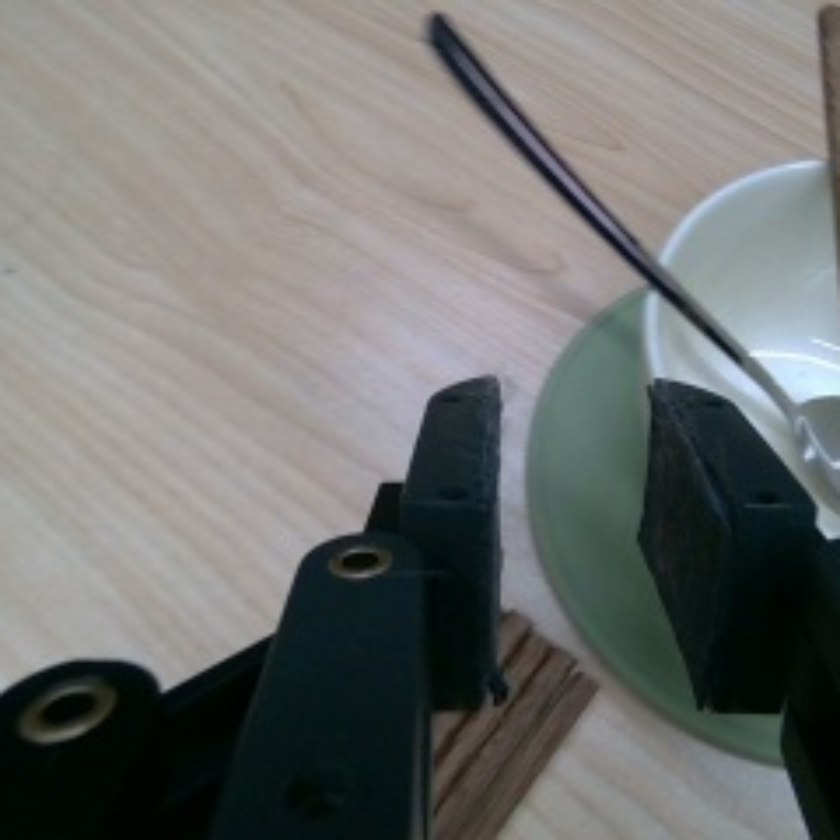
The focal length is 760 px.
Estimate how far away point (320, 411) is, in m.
0.24
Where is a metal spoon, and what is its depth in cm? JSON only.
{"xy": [820, 414], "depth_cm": 21.3}
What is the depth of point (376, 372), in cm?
24.3
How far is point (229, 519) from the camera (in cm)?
21.8
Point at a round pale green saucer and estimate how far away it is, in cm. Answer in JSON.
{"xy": [589, 435], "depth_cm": 23.3}
